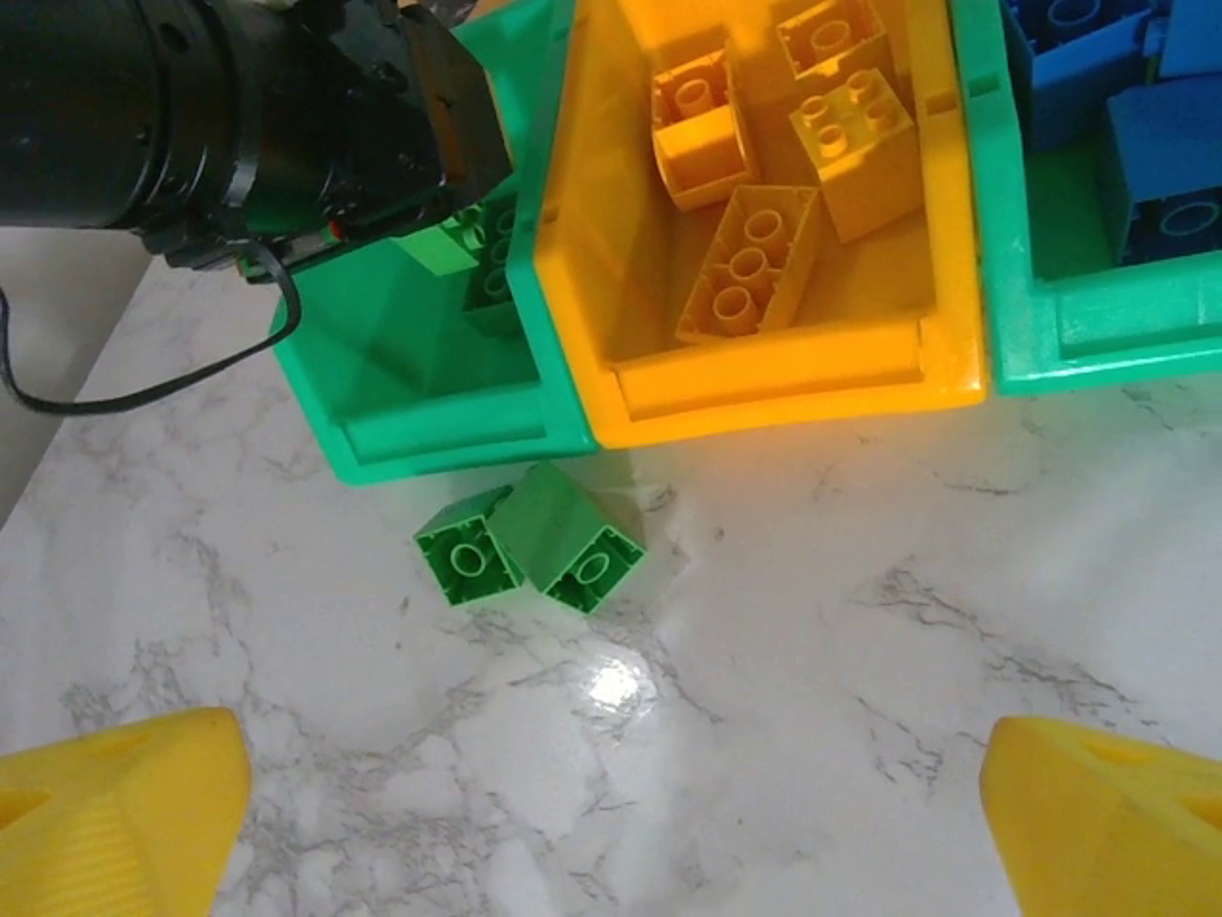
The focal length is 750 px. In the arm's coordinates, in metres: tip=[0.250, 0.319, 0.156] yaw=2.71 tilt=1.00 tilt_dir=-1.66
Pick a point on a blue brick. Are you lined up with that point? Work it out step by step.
Blue brick: pixel (1159, 161)
Spot straight below the gripper: (856, 813)
Offset right in the picture ≈ 0.110 m
Offset up in the picture ≈ 0.154 m
Picture right, in the arm's axes = (cos(yaw), sin(yaw)) = (cos(2.71), sin(2.71)) = (-0.908, 0.418)
Picture up, in the arm's axes = (-sin(yaw), cos(yaw)) = (-0.418, -0.908)
Move = offset right × picture right + offset up × picture up = 0.110 × (-0.908, 0.418) + 0.154 × (-0.418, -0.908) = (-0.164, -0.094) m
Target = tip + move = (0.250, 0.319) + (-0.164, -0.094) = (0.086, 0.225) m
Length of the move = √((-0.164)² + (-0.094)²) = 0.189 m
Lined up (within 0.02 m)? 0.189 ≥ 0.02, so no
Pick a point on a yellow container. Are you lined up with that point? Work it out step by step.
Yellow container: pixel (884, 335)
Spot straight below the gripper: (856, 813)
Offset right in the picture ≈ 0.035 m
Offset up in the picture ≈ 0.116 m
Picture right, in the arm's axes = (cos(yaw), sin(yaw)) = (cos(2.71), sin(2.71)) = (-0.908, 0.418)
Picture up, in the arm's axes = (-sin(yaw), cos(yaw)) = (-0.418, -0.908)
Move = offset right × picture right + offset up × picture up = 0.035 × (-0.908, 0.418) + 0.116 × (-0.418, -0.908) = (-0.080, -0.091) m
Target = tip + move = (0.250, 0.319) + (-0.080, -0.091) = (0.170, 0.228) m
Length of the move = √((-0.080)² + (-0.091)²) = 0.121 m
Lined up (within 0.02 m)? 0.121 ≥ 0.02, so no
